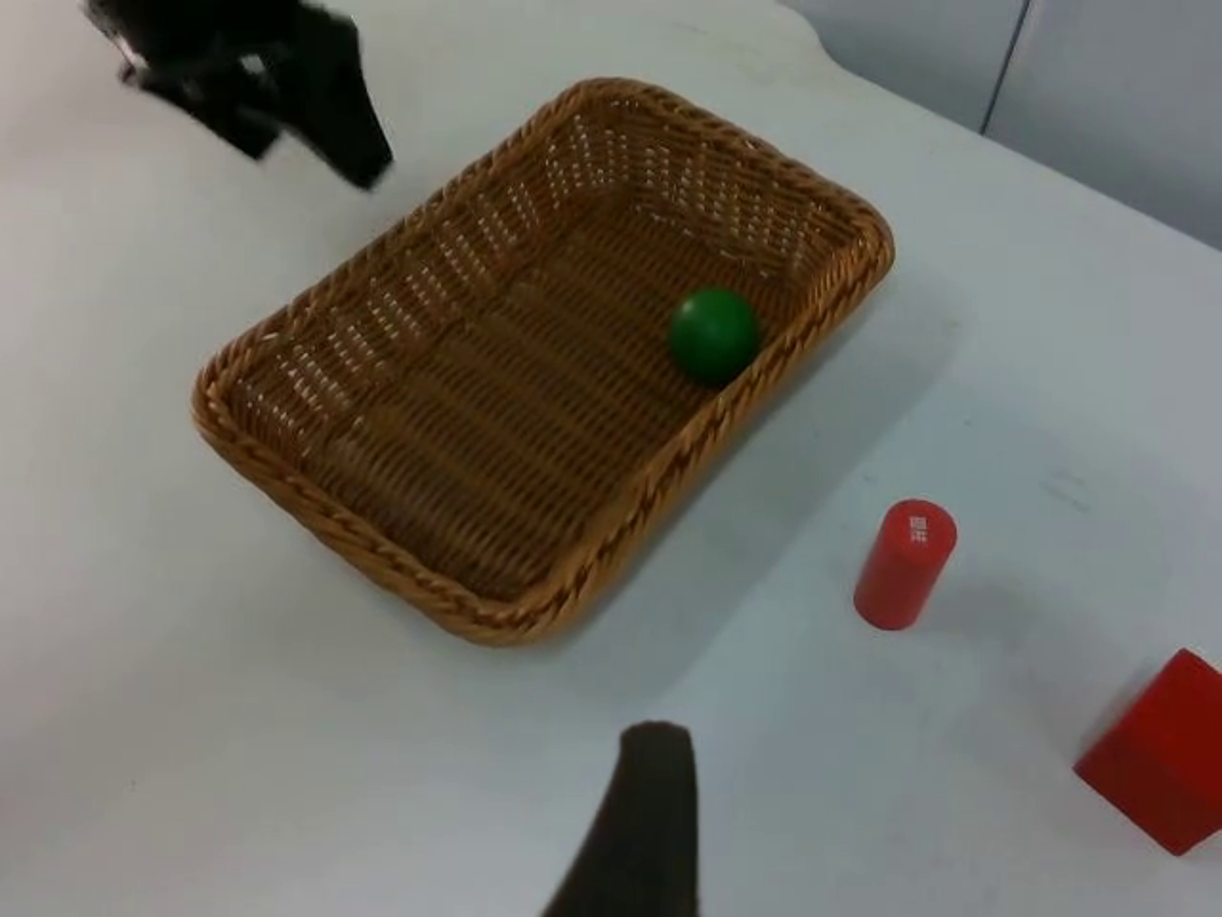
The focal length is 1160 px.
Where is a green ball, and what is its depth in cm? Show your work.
Location: (715, 329)
Opposite edges: (681, 368), (747, 302)
Apparent span = √((747 - 681)² + (368 - 302)²) = 93 px
Physical span ≈ 4.3 cm
Distance from the camera = focal length · physical span / apparent span = 1160 · 4.3 / 93 = 53.6 cm
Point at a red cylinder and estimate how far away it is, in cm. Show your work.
Location: (919, 533)
Opposite edges: (873, 549), (937, 581)
Apparent span = √((937 - 873)² + (581 - 549)²) = 72 px
Physical span ≈ 2.8 cm
Distance from the camera = focal length · physical span / apparent span = 1160 · 2.8 / 72 = 45.1 cm
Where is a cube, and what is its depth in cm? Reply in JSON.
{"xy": [1156, 765], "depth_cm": 42.8}
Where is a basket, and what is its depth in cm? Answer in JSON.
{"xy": [468, 409], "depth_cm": 55.4}
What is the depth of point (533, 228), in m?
0.608
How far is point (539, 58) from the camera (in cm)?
72.9
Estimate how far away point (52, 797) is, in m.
0.456
